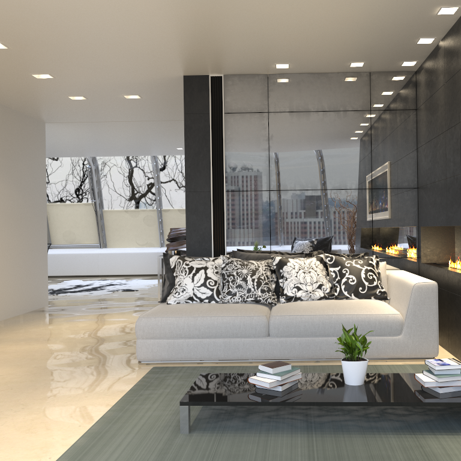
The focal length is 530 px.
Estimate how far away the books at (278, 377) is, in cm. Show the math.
Endpoints: (248, 380), (300, 371)
Physical span ≈ 32.8 cm
Span in pixels = √((300 - 248)² + (380 - 371)²) = 53 px
Depth = focal length · physical span / span in pixels = 530 · 32.8 / 53 = 328.0 cm
